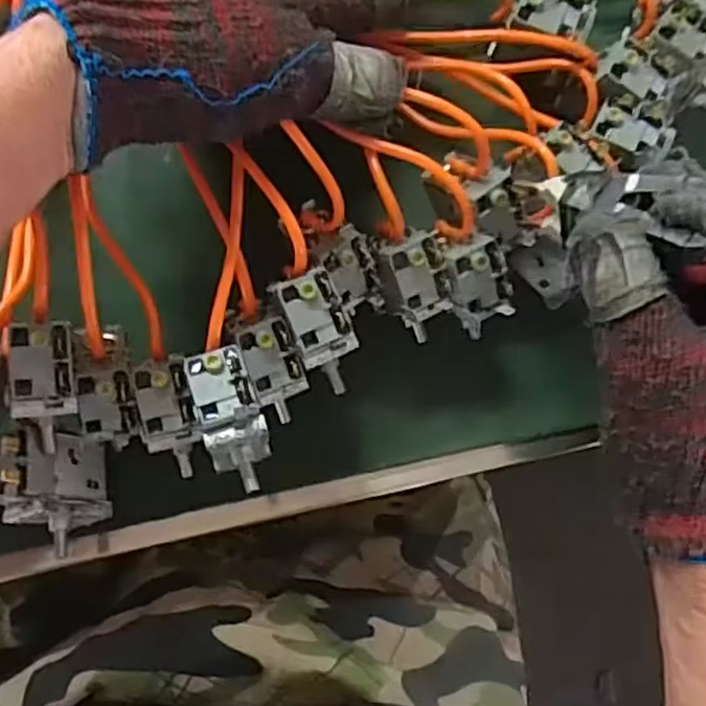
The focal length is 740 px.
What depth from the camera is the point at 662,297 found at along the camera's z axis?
0.906ft

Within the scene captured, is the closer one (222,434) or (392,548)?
(222,434)

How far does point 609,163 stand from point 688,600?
193 millimetres

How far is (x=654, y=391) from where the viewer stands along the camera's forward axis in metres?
0.27

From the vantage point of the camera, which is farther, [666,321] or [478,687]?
[478,687]

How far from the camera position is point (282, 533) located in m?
0.43

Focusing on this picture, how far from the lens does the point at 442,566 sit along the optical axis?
1.387 ft

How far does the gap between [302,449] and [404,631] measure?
121 millimetres

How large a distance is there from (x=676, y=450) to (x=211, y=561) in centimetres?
24.7

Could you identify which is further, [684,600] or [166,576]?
[166,576]

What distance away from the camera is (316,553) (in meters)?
0.42

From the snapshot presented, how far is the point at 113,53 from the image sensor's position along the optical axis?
0.25m

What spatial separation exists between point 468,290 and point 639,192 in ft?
0.26

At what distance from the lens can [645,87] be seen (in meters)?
0.35

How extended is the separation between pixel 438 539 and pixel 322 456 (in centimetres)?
11.6

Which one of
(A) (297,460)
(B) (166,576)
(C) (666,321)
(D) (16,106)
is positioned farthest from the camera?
(B) (166,576)

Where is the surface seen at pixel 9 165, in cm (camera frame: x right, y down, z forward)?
(-11.4, -6.2, 24.7)

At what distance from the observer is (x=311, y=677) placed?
0.36 m

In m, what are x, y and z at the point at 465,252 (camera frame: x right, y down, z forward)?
(0.049, -0.043, 0.325)

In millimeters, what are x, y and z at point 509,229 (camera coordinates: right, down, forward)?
(71, -56, 339)

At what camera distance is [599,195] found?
30.4 cm

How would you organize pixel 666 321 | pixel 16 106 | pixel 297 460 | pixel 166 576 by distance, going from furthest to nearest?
pixel 166 576
pixel 297 460
pixel 666 321
pixel 16 106

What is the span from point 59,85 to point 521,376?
0.789 ft
